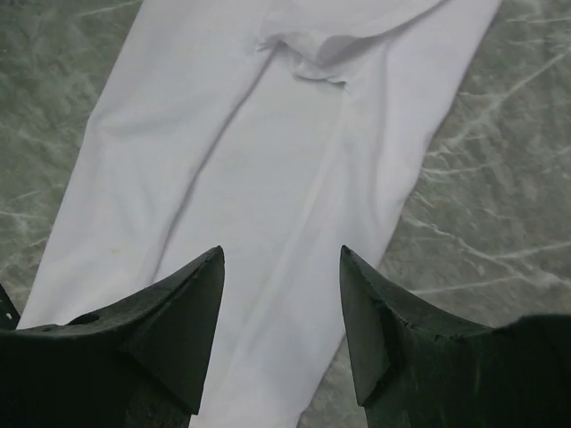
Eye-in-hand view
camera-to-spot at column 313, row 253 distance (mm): 295
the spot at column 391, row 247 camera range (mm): 293
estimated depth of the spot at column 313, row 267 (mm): 297
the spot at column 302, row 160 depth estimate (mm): 285
